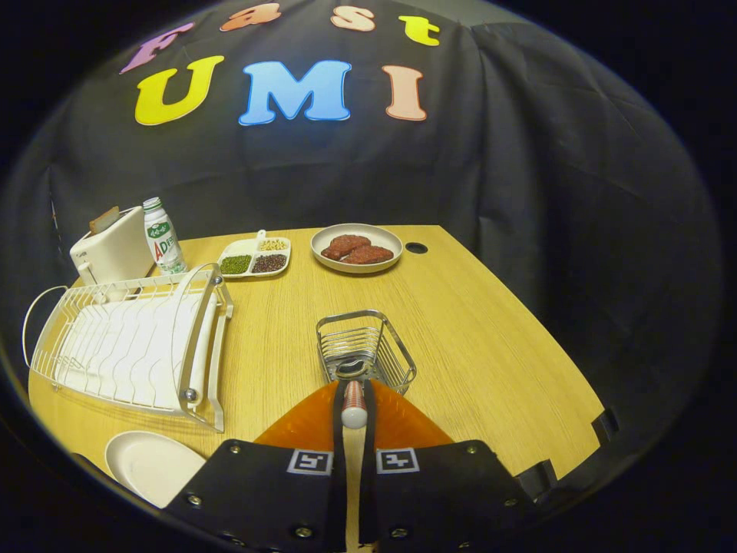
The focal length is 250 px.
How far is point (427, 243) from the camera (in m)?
0.65
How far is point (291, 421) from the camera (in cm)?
9.4
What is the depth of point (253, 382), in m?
0.27
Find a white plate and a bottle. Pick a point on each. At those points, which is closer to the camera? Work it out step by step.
White plate: pixel (381, 236), depth ≈ 59.5 cm
Bottle: pixel (159, 231), depth ≈ 34.4 cm
Depths: 34.4 < 59.5
Closer to the camera: bottle
